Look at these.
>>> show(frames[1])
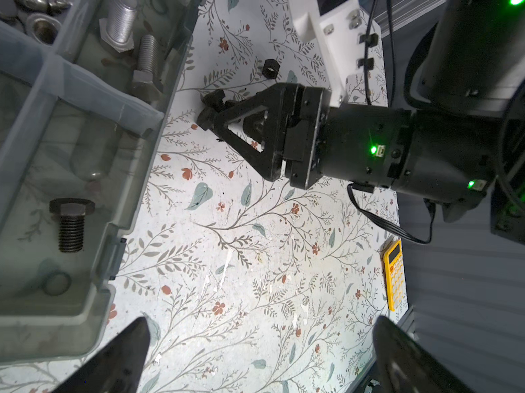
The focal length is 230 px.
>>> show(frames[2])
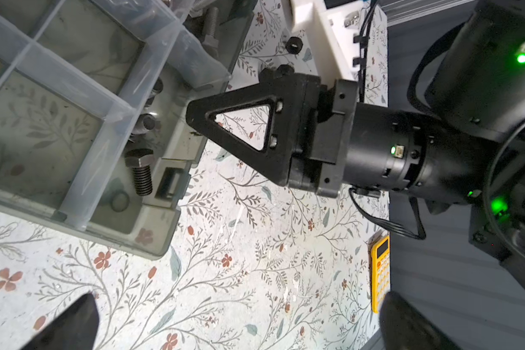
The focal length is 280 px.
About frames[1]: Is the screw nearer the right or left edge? left
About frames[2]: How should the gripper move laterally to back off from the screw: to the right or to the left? right
